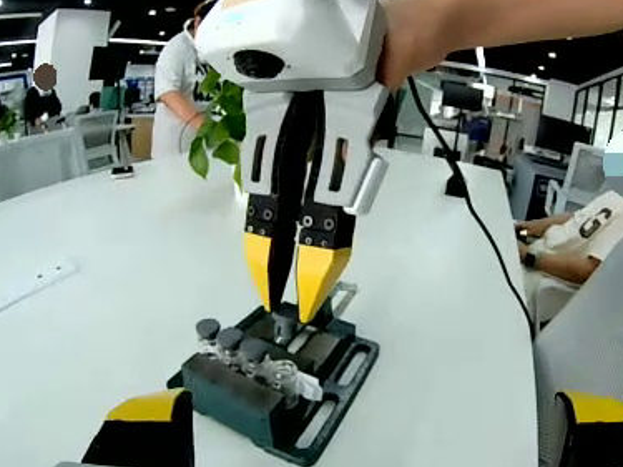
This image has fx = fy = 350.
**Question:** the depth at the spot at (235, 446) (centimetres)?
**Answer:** roughly 21.2 centimeters

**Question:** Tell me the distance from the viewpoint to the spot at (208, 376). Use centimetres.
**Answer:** roughly 22.2 centimeters

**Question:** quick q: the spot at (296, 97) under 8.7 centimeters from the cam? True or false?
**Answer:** false

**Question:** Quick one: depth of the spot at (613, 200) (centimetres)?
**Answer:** roughly 76.0 centimeters

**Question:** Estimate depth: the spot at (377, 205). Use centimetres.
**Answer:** roughly 81.0 centimeters

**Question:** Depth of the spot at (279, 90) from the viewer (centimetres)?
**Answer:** roughly 18.5 centimeters

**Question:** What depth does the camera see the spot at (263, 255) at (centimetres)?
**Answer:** roughly 20.0 centimeters

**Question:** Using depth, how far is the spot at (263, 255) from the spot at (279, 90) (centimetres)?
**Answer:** roughly 9.3 centimeters

